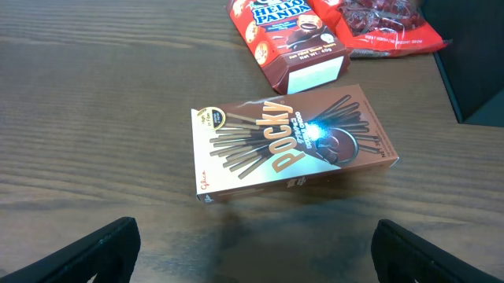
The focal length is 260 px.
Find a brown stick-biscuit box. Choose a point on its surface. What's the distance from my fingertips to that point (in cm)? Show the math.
Where the fingertips would meet: pixel (251, 232), depth ≈ 9.5 cm
Brown stick-biscuit box: pixel (279, 141), depth ≈ 19.4 cm
Ahead = object depth - fingertip depth = 19.4 - 9.5 = 9.9 cm
Right of the fingertips ≈ 2.0 cm
Down from the fingertips ≈ -3.4 cm
Straight-line distance = √(ahead² + right² + down²) = √(9.9² + 2.0² + (-3.4)²) = 10.7 cm
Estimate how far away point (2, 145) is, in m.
0.225
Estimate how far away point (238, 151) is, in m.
0.190
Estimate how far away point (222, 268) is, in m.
0.171
